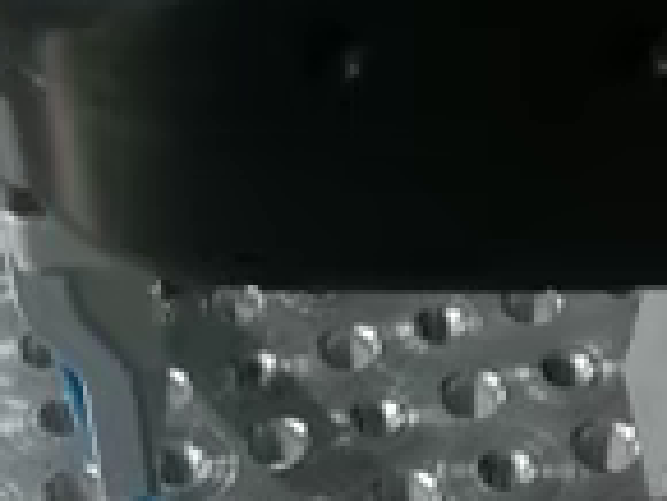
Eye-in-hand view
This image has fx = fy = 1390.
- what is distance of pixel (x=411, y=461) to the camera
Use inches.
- Approx. 7.4 inches.
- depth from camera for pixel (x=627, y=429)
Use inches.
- Approx. 7.5 inches.
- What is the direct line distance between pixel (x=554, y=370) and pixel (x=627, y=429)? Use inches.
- Approx. 0.6 inches.
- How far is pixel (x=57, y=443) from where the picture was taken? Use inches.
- Approx. 7.7 inches.
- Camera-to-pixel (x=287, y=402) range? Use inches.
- Approx. 7.8 inches.
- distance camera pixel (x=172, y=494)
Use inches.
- Approx. 7.3 inches.
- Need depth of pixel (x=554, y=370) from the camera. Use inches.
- Approx. 7.8 inches.
